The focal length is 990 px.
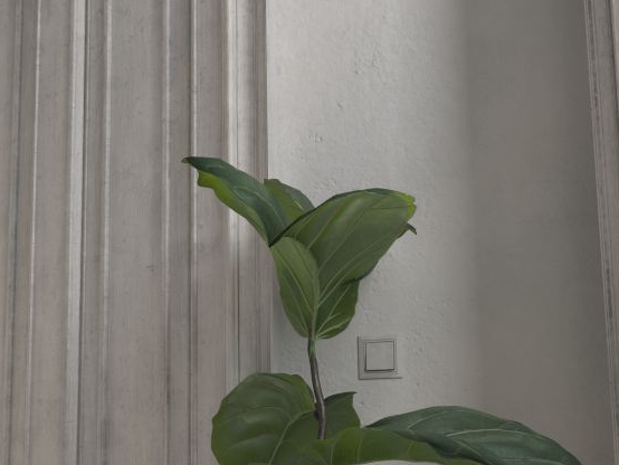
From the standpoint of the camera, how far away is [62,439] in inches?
82.2

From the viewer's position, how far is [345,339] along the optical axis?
1.81m

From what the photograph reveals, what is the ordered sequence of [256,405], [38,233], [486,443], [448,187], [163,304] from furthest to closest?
[38,233] > [163,304] > [448,187] > [256,405] > [486,443]

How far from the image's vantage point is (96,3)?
230 cm

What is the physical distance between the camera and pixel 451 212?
1823 millimetres

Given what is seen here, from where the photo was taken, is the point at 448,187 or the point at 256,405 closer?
the point at 256,405

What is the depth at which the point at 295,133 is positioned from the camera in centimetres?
193

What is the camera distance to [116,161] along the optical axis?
2174 mm

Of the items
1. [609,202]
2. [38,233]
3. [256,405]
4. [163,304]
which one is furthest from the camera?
[38,233]

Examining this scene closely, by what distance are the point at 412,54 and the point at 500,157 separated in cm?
26

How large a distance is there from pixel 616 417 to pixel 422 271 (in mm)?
491

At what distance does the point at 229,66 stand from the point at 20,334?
0.81 meters

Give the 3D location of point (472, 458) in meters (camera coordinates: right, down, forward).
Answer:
(0.19, 0.27, 1.17)

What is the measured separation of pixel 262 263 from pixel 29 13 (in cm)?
102

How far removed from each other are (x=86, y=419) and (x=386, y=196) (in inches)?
45.1

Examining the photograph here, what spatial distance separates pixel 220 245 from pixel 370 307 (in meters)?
0.32

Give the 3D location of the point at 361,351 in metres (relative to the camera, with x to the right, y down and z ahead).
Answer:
(0.09, 0.22, 1.80)

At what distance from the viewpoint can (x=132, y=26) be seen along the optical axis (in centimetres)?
222

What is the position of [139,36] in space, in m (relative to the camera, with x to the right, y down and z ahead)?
(-0.37, -0.42, 2.20)

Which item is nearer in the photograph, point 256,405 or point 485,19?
point 256,405

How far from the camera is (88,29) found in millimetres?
2298

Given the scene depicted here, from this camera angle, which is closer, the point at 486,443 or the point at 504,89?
the point at 486,443

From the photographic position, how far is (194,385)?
1897mm
